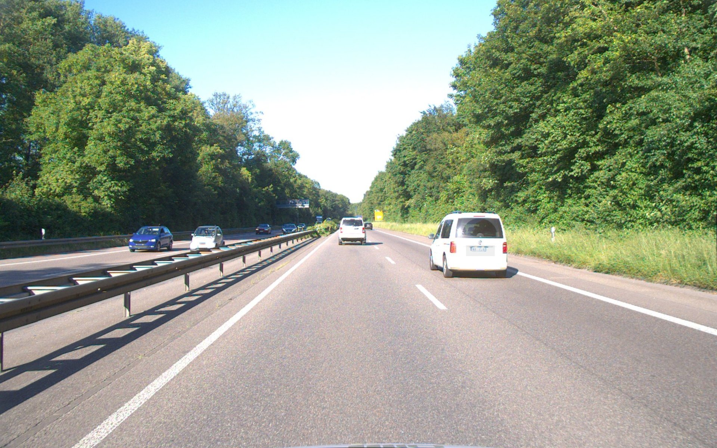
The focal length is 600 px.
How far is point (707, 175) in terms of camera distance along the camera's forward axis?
19.1 m

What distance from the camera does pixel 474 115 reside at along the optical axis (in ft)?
129

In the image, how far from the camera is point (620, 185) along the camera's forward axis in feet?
81.7

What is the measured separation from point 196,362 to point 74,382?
1.25 meters

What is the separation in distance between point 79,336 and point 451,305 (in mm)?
6359

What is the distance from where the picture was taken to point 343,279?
16.4 m

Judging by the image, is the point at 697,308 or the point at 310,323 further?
the point at 697,308

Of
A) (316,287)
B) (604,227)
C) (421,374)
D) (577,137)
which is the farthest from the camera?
(577,137)

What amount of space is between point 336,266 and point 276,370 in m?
14.9

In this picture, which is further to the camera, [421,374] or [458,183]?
[458,183]

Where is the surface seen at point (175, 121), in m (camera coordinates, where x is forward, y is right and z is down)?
(52.27, -16.35, -8.21)

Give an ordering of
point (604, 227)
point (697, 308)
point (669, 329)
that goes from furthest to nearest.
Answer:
point (604, 227), point (697, 308), point (669, 329)

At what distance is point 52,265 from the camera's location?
2526cm

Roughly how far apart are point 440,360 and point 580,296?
7.27m

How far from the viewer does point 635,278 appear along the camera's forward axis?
56.8ft

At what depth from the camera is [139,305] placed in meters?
12.6

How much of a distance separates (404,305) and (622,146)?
2005cm

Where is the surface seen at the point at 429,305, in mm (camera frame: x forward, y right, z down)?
(11252, 1217, 1513)

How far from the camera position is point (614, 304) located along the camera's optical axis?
11.8 metres

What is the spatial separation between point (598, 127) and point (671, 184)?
23.6 feet

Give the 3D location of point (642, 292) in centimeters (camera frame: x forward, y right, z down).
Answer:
(1373, 634, 156)

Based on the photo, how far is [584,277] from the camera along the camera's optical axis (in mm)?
17470

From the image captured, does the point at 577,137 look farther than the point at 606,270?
Yes
